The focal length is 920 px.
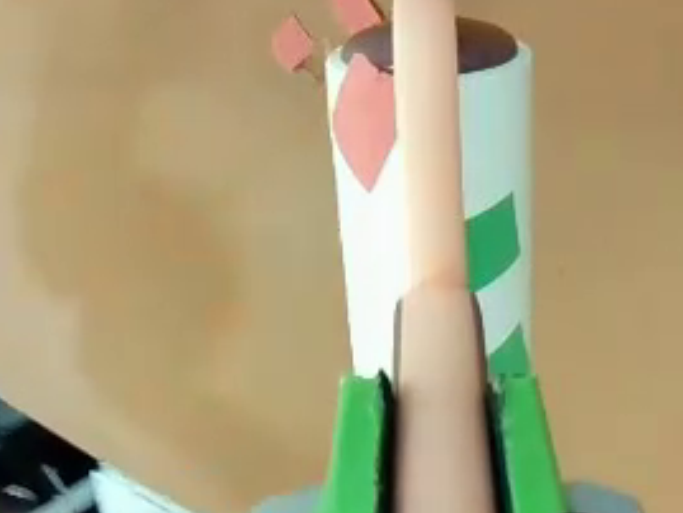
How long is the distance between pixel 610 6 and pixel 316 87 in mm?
180

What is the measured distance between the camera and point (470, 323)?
17.0 cm

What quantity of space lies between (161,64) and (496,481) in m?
0.497

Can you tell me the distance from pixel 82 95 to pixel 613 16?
17.12 inches

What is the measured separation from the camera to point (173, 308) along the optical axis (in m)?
0.657

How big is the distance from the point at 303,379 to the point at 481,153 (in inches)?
15.56

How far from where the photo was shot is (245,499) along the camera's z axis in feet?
2.216

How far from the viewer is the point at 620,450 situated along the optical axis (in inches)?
16.78

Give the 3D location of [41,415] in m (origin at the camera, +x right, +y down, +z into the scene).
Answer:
(-0.308, 0.161, 0.898)

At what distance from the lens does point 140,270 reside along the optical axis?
2.218 ft

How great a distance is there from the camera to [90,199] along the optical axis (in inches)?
27.55

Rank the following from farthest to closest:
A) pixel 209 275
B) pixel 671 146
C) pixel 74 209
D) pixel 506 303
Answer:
pixel 74 209
pixel 209 275
pixel 671 146
pixel 506 303

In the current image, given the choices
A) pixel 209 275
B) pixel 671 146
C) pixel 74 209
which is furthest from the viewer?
pixel 74 209

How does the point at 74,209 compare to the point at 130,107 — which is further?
the point at 74,209

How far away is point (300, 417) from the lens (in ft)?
1.937

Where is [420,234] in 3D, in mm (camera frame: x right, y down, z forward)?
(15, -4, 181)

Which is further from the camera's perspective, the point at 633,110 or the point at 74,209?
the point at 74,209

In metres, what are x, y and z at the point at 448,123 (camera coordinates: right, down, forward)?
(0.021, -0.026, 0.180)

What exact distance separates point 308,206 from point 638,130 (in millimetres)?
211

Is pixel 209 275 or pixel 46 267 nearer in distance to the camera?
pixel 209 275

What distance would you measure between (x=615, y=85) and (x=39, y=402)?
0.706 metres

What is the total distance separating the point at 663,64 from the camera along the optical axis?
350 millimetres

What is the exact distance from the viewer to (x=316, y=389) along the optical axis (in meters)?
0.570
